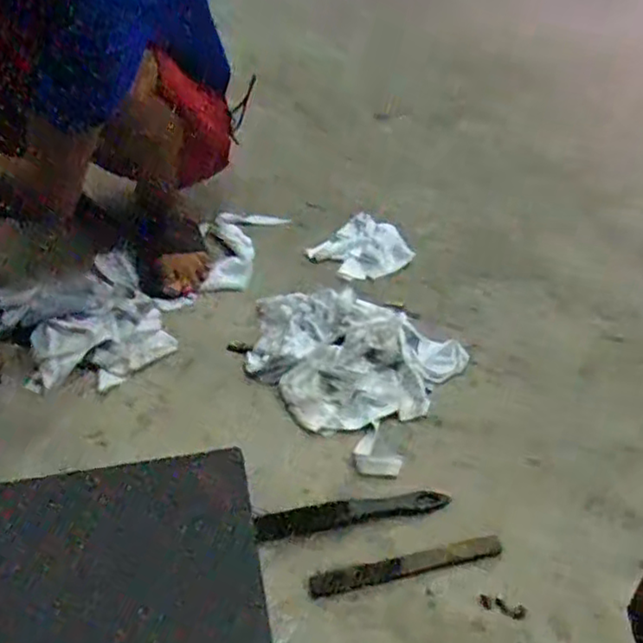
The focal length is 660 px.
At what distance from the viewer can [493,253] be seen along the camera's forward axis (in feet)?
4.118

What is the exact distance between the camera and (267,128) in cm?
149.0

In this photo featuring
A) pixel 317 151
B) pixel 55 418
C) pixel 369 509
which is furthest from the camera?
pixel 317 151

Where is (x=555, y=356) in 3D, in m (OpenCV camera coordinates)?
(0.397, 0.060, 1.113)

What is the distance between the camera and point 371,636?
0.744m

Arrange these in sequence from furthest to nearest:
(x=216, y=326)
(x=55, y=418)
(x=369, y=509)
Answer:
1. (x=216, y=326)
2. (x=55, y=418)
3. (x=369, y=509)

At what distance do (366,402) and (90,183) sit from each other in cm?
68.4

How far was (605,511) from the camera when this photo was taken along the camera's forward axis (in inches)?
34.47

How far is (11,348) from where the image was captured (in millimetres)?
1069

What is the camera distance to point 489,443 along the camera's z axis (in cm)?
95.3

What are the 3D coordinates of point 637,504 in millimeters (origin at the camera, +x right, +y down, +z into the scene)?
(422, 245, 877)

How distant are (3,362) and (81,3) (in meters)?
0.591

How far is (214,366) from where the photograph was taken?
3.436 feet

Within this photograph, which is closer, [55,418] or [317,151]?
[55,418]

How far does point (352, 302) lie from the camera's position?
110.9 centimetres

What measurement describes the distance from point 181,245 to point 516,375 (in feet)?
2.229

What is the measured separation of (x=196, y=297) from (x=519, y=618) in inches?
28.61

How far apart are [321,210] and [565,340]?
2.018ft

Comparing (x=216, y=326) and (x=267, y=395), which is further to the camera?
(x=216, y=326)

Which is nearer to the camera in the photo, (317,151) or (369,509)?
(369,509)

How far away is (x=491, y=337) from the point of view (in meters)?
1.187

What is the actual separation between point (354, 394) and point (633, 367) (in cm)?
48.3

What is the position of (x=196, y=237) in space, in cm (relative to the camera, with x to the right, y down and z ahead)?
(-24.7, -16.7, 130.5)
